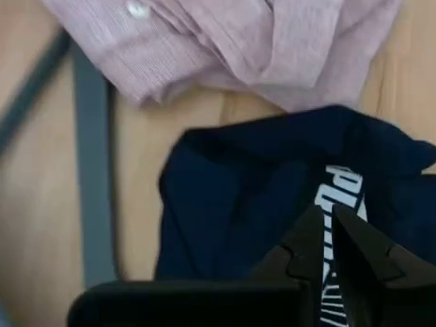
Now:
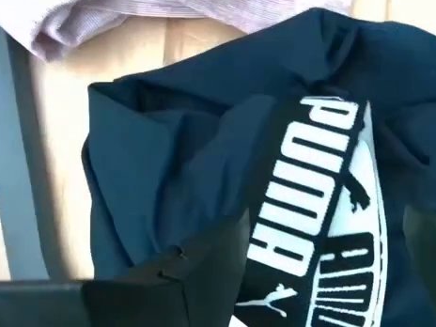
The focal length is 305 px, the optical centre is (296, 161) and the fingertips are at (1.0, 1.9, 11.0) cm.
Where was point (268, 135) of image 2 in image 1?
[305, 191]
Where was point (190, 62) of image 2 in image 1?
[247, 128]
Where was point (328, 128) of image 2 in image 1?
[345, 191]
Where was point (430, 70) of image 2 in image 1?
[405, 158]
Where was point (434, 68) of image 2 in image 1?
[407, 157]
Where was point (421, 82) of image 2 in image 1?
[399, 165]
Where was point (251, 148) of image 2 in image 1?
[294, 199]
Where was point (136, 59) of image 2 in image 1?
[198, 115]
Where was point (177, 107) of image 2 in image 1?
[234, 158]
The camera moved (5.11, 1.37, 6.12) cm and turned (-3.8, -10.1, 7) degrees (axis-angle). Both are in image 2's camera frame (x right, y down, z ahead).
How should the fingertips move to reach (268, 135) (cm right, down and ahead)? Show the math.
Match in image 1: (305, 191)
Lens distortion: small
Without the rotation = (305, 191) rotated by (3.8, 10.1, -7) degrees = (362, 166)
Disparity in x = 362 - 268 = 94 px
Pixels from centre = 362 - 296 = 66 px
Depth = (focal length · move right - pixels from centre · move ahead) / disparity = (305 · 5.11 - 66 · 6.12) / 94 = (1558.55 - 403.92) / 94 = 1154.63 / 94 = 12.3 cm
Right of the camera = (x - centre x) · depth / focal length = (268 - 296) · 12.3 / 305 = -1.1 cm
Down from the camera = (y - centre y) · depth / focal length = (135 - 161) · 12.3 / 305 = -1.0 cm
From the fingertips = (right, down, depth) - fingertips = (-1.1, -1.0, 12.3) - (1.0, 1.9, 11.0) = (-2.1, -2.9, 1.3) cm
Would closing now pinch that exact spot? no
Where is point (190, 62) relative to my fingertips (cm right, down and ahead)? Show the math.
Match in image 1: (247, 128)
Lens distortion: small
Without the rotation = (247, 128) rotated by (3.8, 10.1, -7) degrees = (296, 111)
Disparity in x = 296 - 190 = 106 px
Pixels from centre = 296 - 296 = 0 px
Depth = (focal length · move right - pixels from centre · move ahead) / disparity = (305 · 5.11 - 0 · 6.12) / 106 = (1558.55 - 0) / 106 = 1558.55 / 106 = 14.7 cm
Right of the camera = (x - centre x) · depth / focal length = (190 - 296) · 14.7 / 305 = -5.1 cm
Down from the camera = (y - centre y) · depth / focal length = (62 - 161) · 14.7 / 305 = -4.8 cm
From the fingertips = (right, down, depth) - fingertips = (-5.1, -4.8, 14.7) - (1.0, 1.9, 11.0) = (-6.1, -6.7, 3.7) cm
Would closing now pinch that exact spot? no
